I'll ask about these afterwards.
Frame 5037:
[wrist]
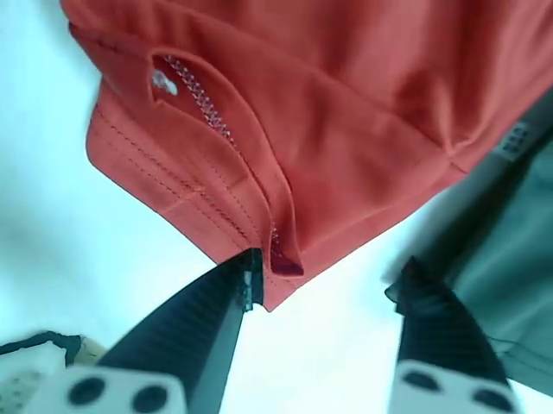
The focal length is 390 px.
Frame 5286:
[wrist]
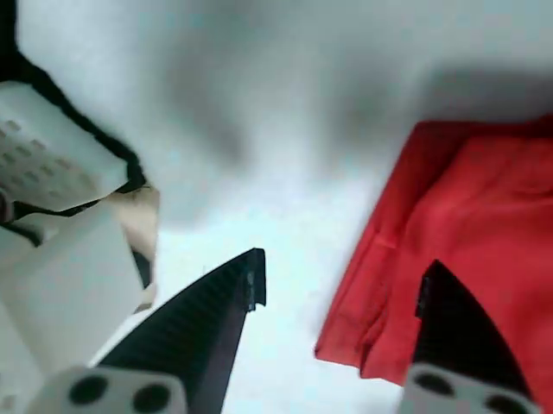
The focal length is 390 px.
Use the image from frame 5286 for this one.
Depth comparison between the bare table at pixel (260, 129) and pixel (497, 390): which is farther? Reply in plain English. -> That's the bare table at pixel (260, 129).
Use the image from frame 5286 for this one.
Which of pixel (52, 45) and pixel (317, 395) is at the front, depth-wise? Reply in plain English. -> It looks like pixel (52, 45) is nearer.
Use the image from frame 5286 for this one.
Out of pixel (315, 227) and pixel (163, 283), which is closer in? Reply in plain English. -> Pixel (315, 227) is the nearer one.
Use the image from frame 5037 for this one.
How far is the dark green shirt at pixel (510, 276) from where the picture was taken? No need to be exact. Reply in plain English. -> About 0.15 meters.
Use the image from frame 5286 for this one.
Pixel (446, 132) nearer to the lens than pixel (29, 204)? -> Yes.
